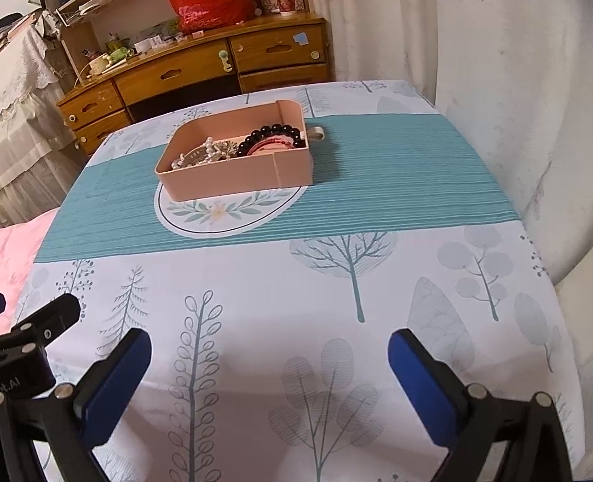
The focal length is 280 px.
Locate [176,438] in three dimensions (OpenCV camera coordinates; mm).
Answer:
(-86, 148, 159)

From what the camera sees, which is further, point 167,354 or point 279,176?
point 279,176

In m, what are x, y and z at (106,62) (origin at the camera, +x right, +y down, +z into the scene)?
(-0.793, -0.793, 0.833)

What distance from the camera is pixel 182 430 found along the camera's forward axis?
163 millimetres

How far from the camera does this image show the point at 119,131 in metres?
0.508

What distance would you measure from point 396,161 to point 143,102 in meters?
1.069

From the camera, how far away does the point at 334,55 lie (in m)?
0.789

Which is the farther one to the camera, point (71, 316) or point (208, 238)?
point (208, 238)

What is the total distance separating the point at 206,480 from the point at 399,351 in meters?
0.166

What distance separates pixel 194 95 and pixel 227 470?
1145 mm

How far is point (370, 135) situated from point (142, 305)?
342 mm

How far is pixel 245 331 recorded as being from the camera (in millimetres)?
211

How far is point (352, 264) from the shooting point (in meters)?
0.238

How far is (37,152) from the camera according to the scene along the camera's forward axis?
0.845m

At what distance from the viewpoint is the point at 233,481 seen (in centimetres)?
13.9

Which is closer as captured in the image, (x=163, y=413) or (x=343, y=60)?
(x=163, y=413)

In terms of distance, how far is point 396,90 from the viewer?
0.444 meters

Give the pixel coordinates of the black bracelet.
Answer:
(276, 131)
